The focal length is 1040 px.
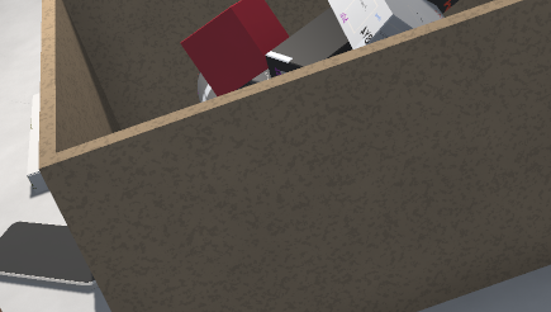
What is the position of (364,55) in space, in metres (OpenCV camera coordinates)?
(0.055, -0.062, 0.640)

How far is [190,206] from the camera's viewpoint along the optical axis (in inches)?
26.62

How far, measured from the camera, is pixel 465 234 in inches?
28.81

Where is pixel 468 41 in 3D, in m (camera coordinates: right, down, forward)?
(0.121, -0.072, 0.648)

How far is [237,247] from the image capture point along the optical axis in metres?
0.701

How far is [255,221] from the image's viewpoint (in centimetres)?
69.2

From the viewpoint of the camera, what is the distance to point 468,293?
763 mm

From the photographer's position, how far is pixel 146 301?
2.333ft

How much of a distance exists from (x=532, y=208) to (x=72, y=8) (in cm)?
42.6

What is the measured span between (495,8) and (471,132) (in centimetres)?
8.9

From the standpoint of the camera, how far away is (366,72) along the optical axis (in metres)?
0.647

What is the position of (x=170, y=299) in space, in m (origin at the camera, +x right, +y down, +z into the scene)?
(-0.072, 0.098, 0.714)

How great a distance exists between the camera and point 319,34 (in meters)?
0.749

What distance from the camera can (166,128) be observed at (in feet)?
2.106
